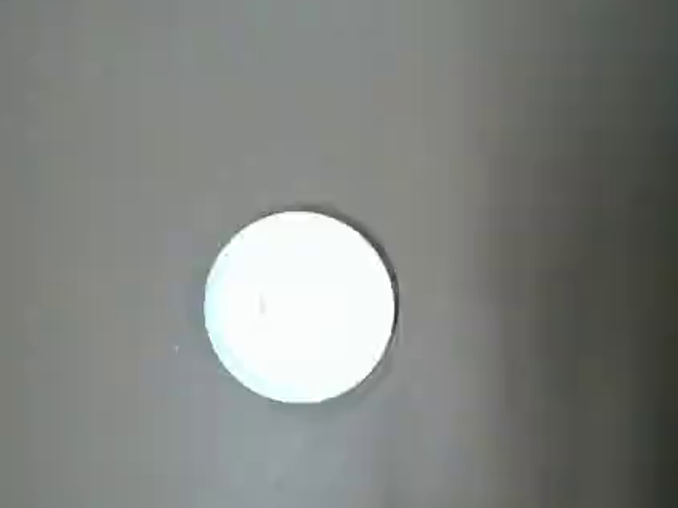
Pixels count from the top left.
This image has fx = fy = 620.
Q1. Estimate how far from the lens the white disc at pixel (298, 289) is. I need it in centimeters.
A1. 61.6 cm

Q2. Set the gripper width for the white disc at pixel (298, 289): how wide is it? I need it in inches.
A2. 7.4 in

